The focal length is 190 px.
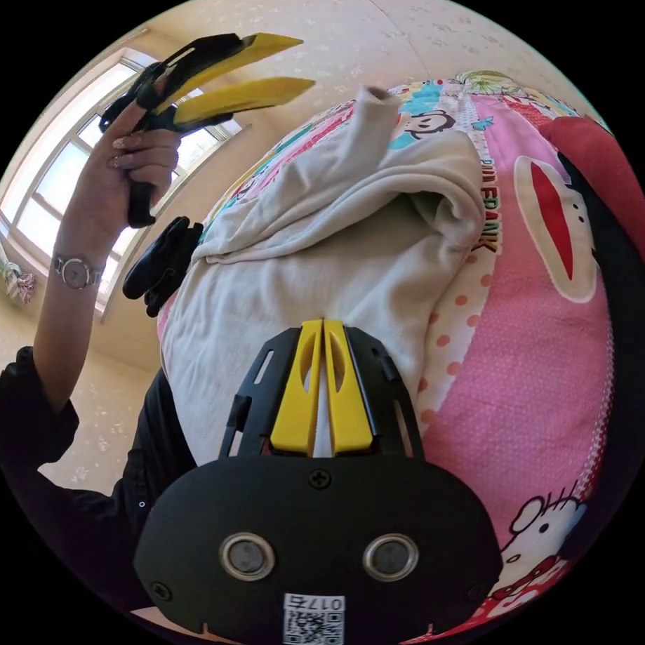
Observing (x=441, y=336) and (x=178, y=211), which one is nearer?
(x=441, y=336)

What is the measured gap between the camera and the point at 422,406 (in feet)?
0.432

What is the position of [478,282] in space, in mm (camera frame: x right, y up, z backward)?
(147, 38, -148)

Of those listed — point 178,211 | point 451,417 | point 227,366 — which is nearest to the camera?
point 451,417

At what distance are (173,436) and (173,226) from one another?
940 mm

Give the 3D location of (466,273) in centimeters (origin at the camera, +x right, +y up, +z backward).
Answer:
(14.0, 4.8, -15.7)

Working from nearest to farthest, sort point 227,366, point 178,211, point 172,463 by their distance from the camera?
point 227,366 → point 172,463 → point 178,211

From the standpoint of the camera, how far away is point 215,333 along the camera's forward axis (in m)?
0.297

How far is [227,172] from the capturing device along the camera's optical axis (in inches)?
64.58

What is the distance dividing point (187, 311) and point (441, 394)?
513 millimetres

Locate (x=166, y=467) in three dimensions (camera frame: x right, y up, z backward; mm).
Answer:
(-443, -410, -351)

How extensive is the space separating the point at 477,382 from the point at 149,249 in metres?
1.121

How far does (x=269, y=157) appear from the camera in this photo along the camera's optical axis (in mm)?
1062

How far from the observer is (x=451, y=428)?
0.111m

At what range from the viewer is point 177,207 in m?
1.464

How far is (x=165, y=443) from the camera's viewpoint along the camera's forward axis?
1.284 ft

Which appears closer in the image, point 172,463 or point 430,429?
point 430,429

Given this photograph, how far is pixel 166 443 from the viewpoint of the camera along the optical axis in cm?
39.2

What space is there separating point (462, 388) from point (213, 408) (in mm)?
294

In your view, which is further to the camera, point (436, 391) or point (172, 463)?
point (172, 463)

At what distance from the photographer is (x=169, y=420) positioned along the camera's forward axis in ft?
1.421

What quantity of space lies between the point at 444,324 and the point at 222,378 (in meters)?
0.277

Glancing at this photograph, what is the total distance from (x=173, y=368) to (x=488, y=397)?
512 mm
